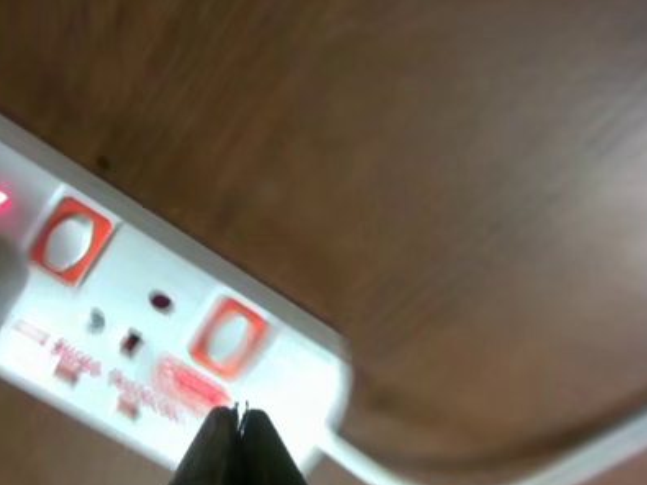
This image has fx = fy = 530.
> Compute the depth of the point at x=312, y=228 in camera coordinates. Tell me briefly.
Roughly 17.6 centimetres.
> checking depth order, the point at x=474, y=189 or the point at x=158, y=36 nearer the camera? Tell me briefly.
Going with the point at x=158, y=36.
> How far does the point at x=192, y=197 lie from the point of view of this shot? Tell me briefly.
Around 16.8 centimetres.
> The point at x=484, y=451 or the point at x=122, y=236, which one's closer? Tell me briefly.
the point at x=122, y=236
> Compute the depth of the point at x=74, y=25 in camera coordinates. Tell me briefly.
Estimated at 14.4 centimetres.
